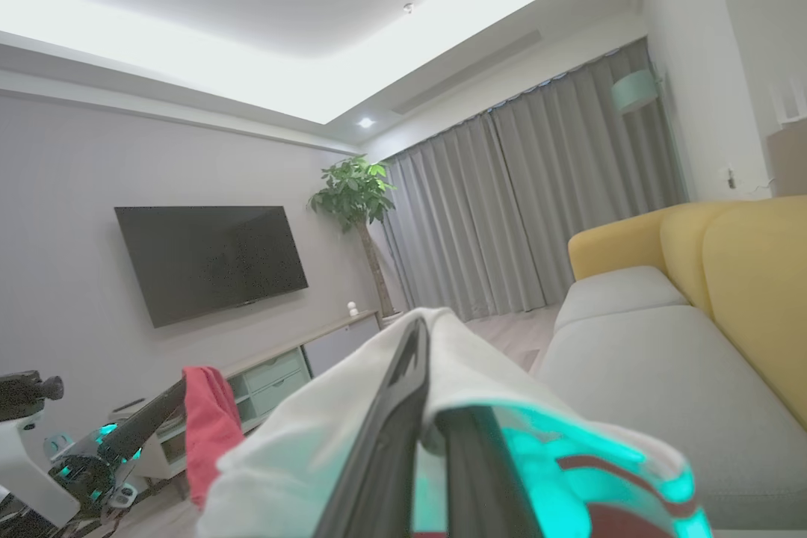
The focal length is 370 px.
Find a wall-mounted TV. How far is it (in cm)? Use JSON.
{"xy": [210, 258], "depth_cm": 249.4}
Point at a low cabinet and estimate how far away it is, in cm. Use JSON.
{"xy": [279, 373], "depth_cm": 242.0}
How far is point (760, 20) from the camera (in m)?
1.309
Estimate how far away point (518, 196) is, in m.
3.742
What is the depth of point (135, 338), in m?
2.079
